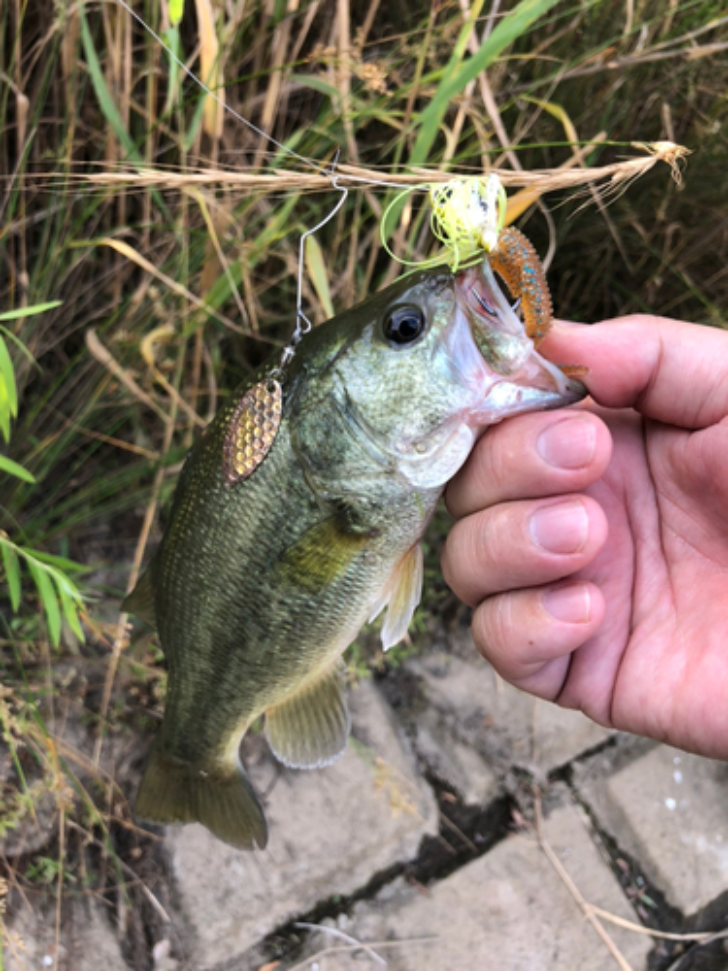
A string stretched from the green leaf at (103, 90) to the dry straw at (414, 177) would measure 20.9 centimetres.
